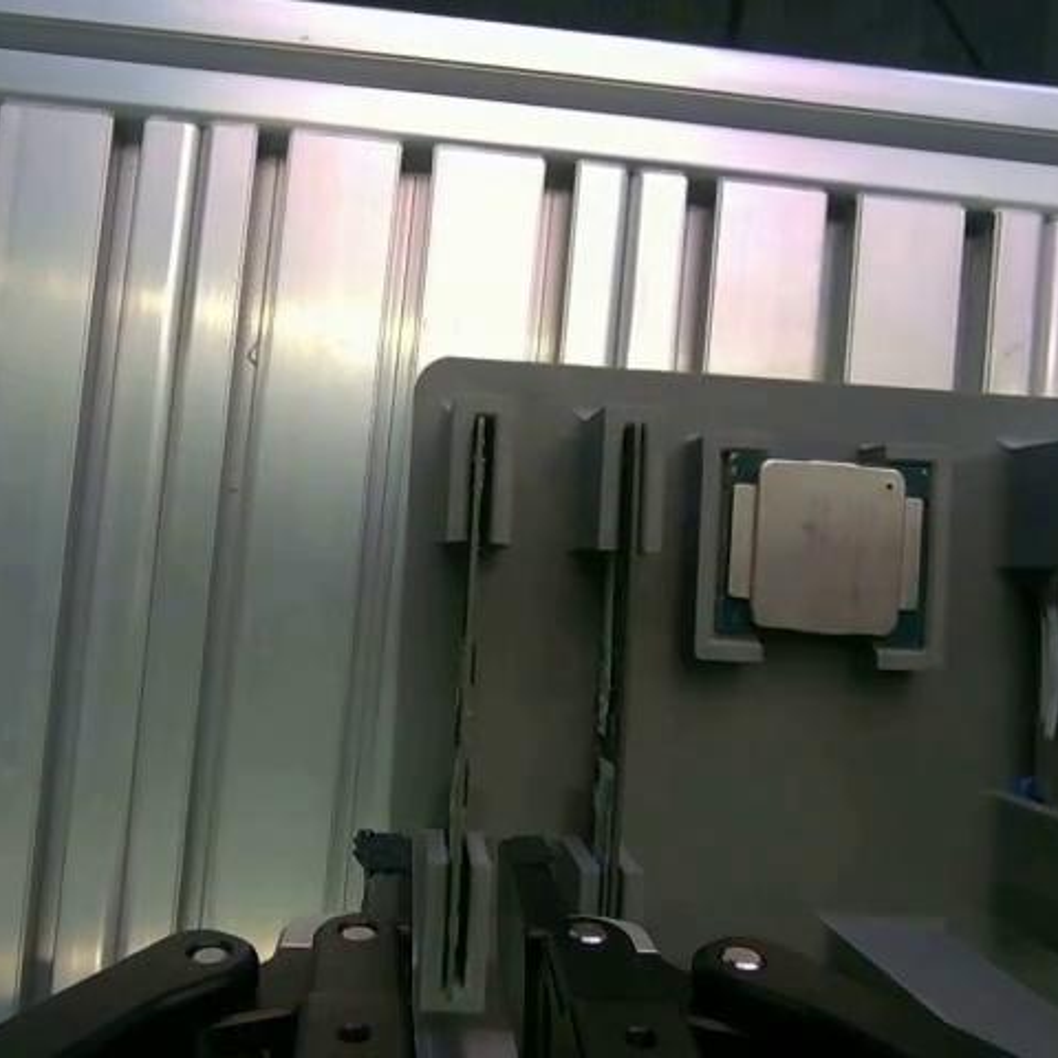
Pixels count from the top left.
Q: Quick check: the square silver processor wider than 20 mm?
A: yep
